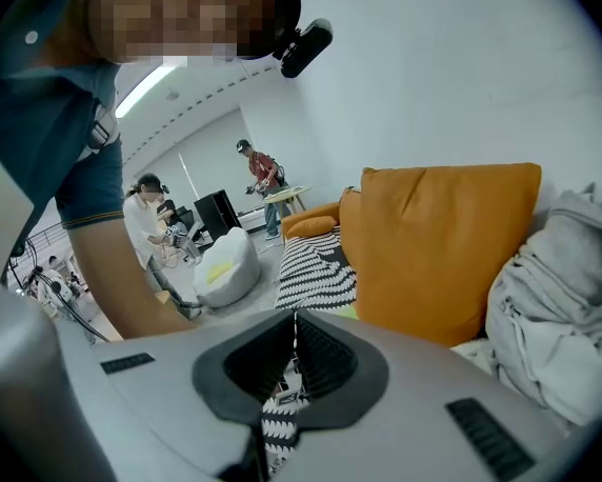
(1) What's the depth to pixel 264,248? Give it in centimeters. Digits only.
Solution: 229.0
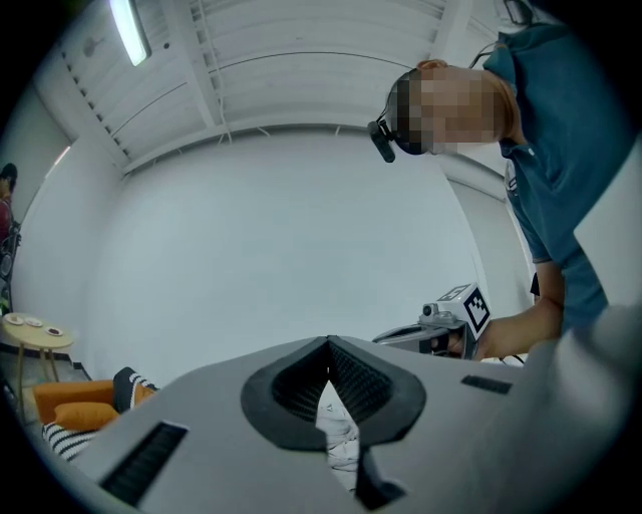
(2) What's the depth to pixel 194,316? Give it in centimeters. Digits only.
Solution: 58.7
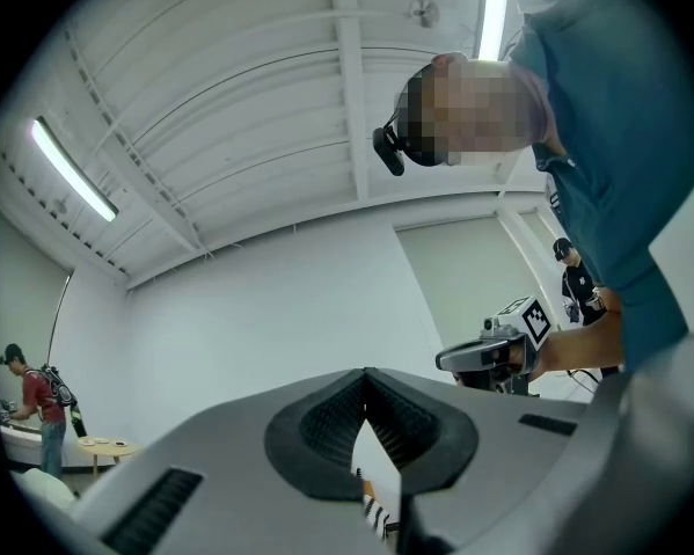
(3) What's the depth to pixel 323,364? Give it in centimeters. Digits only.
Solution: 109.8
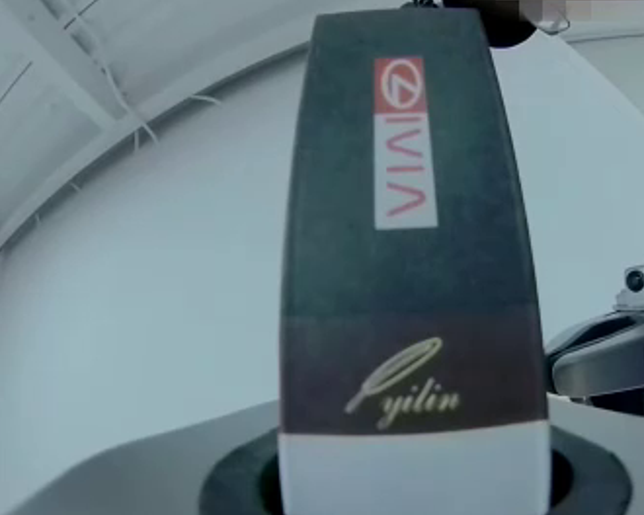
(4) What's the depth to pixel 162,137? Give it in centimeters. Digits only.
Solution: 142.2
